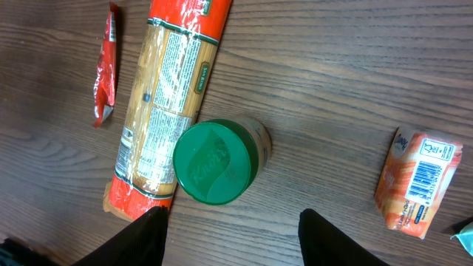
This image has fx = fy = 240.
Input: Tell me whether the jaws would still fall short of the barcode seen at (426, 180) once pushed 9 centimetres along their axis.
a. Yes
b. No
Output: b. No
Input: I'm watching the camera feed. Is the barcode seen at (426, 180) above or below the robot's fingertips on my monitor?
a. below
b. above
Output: b. above
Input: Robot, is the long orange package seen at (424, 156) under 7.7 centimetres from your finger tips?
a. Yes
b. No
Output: b. No
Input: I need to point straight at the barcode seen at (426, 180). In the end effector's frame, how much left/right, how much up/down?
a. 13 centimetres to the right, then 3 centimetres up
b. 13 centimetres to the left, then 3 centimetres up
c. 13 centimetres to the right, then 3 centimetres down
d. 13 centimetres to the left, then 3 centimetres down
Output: c. 13 centimetres to the right, then 3 centimetres down
